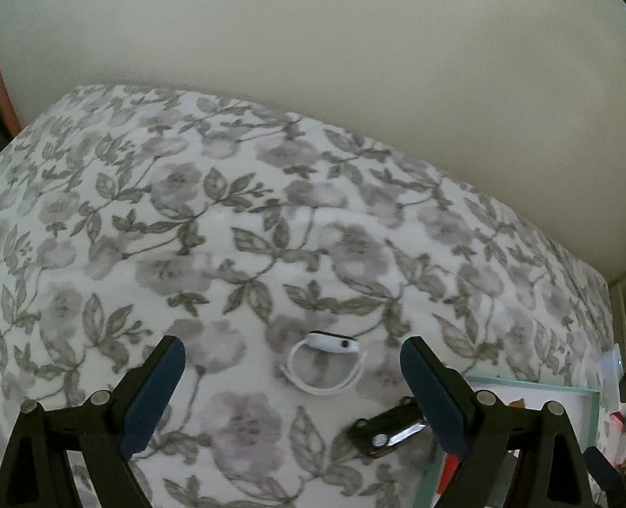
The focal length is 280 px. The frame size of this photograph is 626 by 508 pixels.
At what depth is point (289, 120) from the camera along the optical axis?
363mm

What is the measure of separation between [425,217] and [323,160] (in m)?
0.139

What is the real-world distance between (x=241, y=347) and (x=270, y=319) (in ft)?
0.109

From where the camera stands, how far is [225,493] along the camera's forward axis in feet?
0.477

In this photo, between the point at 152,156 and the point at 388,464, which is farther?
the point at 152,156

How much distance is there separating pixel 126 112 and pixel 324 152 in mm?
331

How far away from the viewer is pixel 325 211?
284mm

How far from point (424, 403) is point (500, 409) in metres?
0.030

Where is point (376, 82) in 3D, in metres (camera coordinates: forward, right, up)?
(0.332, 0.091, 0.236)

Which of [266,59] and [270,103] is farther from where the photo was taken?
[270,103]

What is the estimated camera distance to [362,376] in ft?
0.691

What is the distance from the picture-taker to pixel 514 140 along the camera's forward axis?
312 mm

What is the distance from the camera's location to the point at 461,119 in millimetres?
327

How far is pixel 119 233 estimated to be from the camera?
23.9 centimetres

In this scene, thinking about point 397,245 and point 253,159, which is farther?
point 253,159

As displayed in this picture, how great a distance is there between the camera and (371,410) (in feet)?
0.647

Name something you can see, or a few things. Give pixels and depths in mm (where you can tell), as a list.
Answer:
- floral bedspread [208, 240]: 251 mm
- black toy car [386, 431]: 163 mm
- white smartwatch [325, 367]: 210 mm
- teal-rimmed tray [535, 389]

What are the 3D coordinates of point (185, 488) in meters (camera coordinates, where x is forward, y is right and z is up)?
(0.140, -0.091, -0.176)
